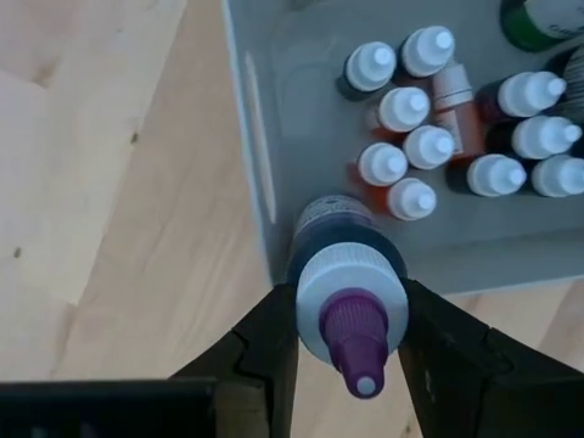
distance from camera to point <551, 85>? 148 mm
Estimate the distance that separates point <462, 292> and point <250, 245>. 105 mm
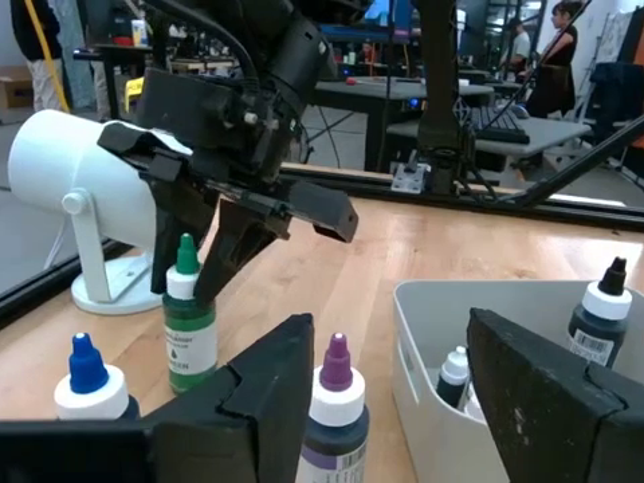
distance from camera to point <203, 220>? 318 mm
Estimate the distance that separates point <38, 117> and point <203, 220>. 186 mm
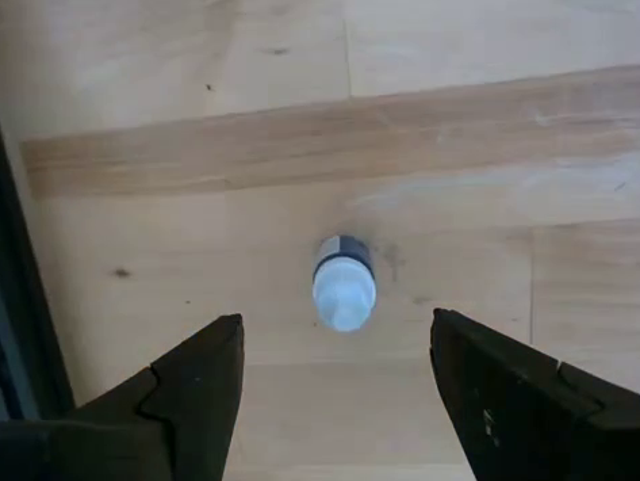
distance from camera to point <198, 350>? 80 mm
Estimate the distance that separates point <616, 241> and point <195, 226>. 141 mm
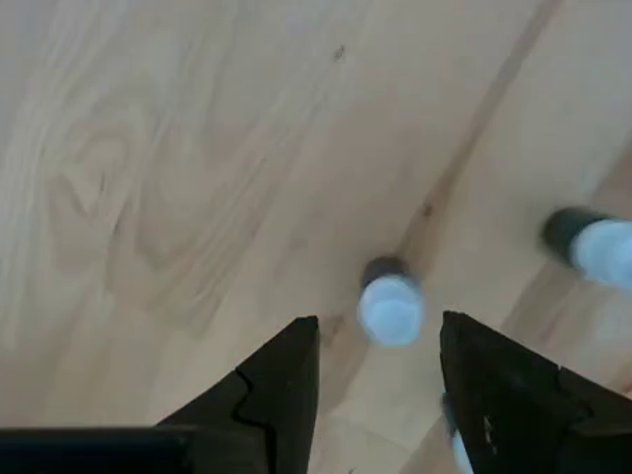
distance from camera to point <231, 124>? 154 mm
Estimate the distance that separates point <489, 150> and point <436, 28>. 42 mm
